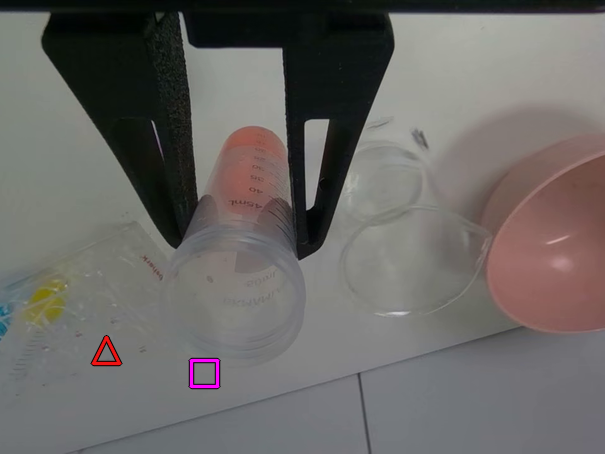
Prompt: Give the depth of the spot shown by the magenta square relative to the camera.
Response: 44.6 centimeters

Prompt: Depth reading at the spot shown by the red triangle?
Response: 41.4 centimeters

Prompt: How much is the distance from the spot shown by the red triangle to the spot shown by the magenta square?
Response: 10.7 centimeters

